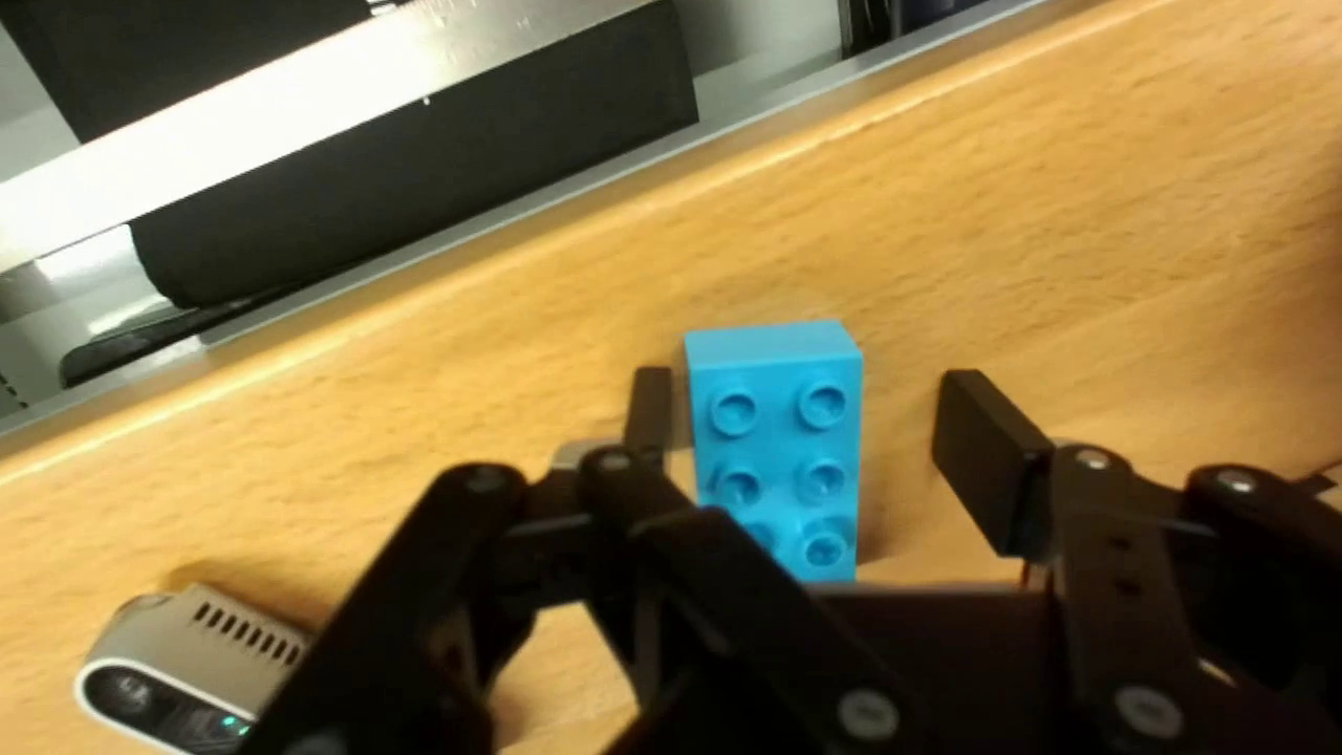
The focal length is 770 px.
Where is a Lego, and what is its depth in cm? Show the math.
Position in the image: (776, 373)
Opposite edges: (695, 462), (859, 448)
Size in pixels = sqrt((859 - 695)**2 + (462 - 448)**2) = 165 px
True size ~ 3.3 cm
Distance = focal length * true size / size in pixels = 770 * 3.3 / 165 = 15.4 cm
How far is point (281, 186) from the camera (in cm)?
26.3
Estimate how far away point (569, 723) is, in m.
0.23
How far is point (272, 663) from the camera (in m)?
0.19
